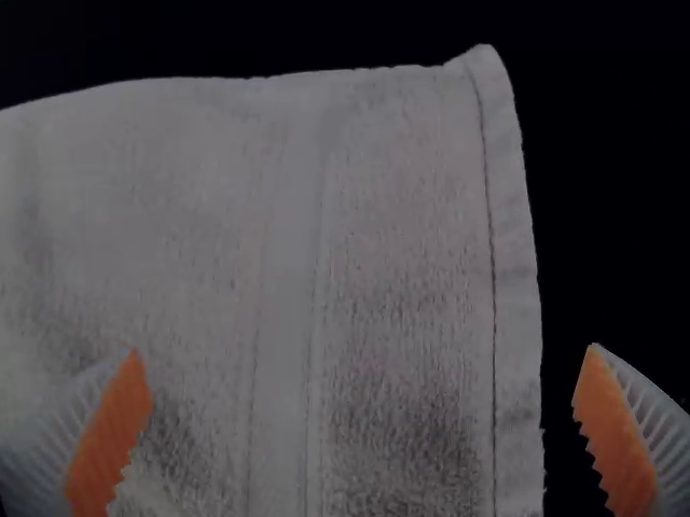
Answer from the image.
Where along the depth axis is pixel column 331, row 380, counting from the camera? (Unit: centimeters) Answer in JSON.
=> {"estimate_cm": 17.3}
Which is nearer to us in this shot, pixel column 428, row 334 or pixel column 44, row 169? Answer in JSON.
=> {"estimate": "pixel column 428, row 334"}
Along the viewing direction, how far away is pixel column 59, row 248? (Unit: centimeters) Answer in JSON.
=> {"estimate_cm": 21.3}
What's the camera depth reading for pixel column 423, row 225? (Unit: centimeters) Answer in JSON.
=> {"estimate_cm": 18.9}
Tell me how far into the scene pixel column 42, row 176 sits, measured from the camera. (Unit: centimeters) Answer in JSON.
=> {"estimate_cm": 23.5}
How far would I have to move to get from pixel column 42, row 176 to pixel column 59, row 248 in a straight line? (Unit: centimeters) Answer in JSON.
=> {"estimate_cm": 4.7}
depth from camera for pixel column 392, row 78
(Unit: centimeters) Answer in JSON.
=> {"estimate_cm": 21.8}
